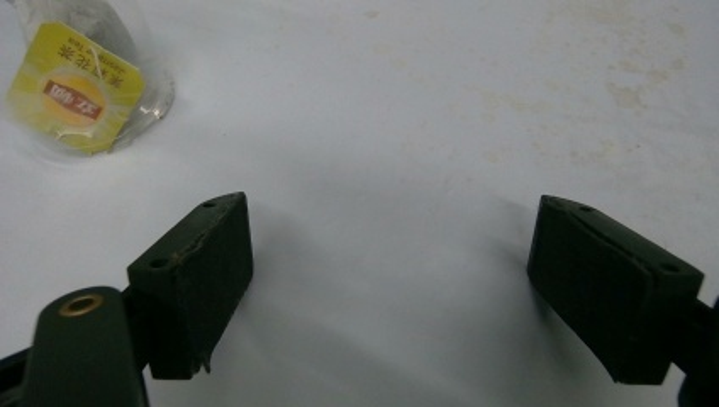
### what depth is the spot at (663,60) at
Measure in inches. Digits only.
6

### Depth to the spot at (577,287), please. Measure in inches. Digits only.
3

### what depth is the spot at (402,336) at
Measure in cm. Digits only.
9

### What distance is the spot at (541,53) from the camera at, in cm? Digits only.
14

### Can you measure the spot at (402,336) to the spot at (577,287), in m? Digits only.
0.04

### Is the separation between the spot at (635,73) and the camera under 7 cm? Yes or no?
No

